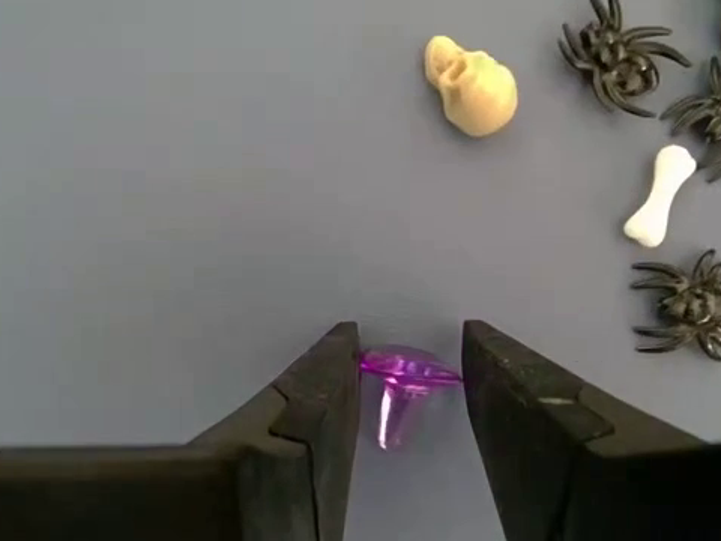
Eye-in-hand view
Direction check: does moving the cream skull to the white bone mean going left or right in the image?
1. left 2. right
2. right
Which side of the image would the white bone move toward on its way to the small purple trinket, the left or the right?
1. right 2. left
2. left
To get to the white bone, what vertical direction in the photo does the cream skull need to move in?
1. down 2. up
1. down
Which vertical direction in the frame gets the small purple trinket over to the white bone?
1. down 2. up
2. up
